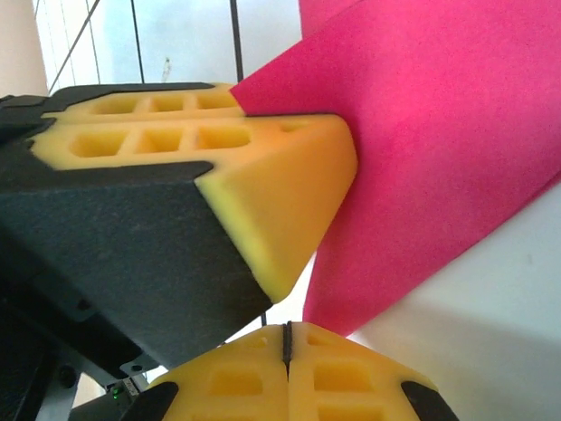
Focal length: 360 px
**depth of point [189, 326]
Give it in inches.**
3.0

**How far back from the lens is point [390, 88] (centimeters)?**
7.1

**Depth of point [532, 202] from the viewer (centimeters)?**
6.0

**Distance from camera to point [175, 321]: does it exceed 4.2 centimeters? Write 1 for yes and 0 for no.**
1

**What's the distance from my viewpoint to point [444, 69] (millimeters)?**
64

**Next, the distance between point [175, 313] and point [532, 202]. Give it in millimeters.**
69

